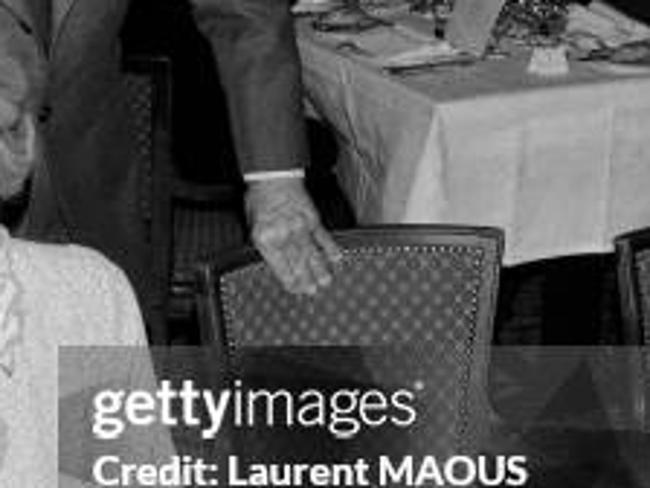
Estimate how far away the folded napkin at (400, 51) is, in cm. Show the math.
Opposite edges: (344, 49), (458, 49)
Real size ≈ 26.1 cm
Apparent size = 458 - 344 = 114 px
Focal length ≈ 1900 px
Depth = focal length * real size / apparent size = 1900 * 26.1 / 114 = 435.0 cm
